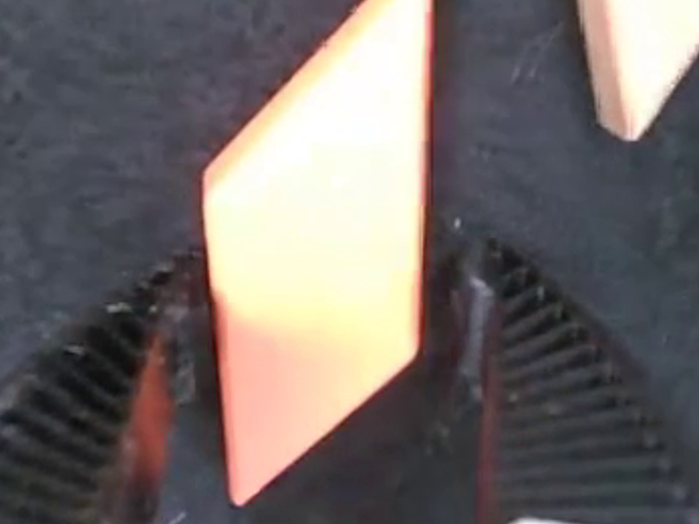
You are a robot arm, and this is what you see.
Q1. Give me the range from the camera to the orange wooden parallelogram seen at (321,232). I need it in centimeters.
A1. Looks like 11.0 cm.

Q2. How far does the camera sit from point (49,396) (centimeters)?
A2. Roughly 9.9 cm.

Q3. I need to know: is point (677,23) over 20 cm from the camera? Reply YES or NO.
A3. NO.

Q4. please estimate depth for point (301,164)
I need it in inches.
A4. It's roughly 4.2 in from the lens.

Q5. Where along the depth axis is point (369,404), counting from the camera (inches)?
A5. 5.3 in, roughly.

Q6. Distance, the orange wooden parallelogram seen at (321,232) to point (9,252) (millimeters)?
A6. Around 40 mm.

